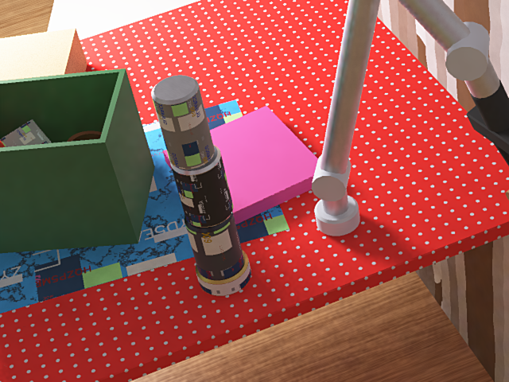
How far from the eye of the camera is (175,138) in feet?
4.65

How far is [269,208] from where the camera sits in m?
1.75

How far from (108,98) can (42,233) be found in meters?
0.26

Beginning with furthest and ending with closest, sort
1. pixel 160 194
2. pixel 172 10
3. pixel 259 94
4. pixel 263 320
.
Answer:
pixel 172 10
pixel 259 94
pixel 160 194
pixel 263 320

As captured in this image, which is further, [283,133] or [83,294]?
[283,133]

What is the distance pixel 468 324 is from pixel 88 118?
98.8cm

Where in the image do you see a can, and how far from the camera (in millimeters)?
(204, 192), 1478 millimeters

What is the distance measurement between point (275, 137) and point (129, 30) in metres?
0.58

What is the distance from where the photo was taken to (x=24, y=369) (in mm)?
1570

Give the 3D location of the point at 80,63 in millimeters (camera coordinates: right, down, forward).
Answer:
(-360, -265, 2142)

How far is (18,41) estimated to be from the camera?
2.13 metres

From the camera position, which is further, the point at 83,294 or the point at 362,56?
the point at 83,294

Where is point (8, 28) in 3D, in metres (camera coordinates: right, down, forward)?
(-0.897, -0.593, 3.763)

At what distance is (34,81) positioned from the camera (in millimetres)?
1767

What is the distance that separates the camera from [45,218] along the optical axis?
171.6cm

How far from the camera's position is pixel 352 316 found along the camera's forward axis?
2.46 m

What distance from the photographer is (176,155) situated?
144.1 centimetres

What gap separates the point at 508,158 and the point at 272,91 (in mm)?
594
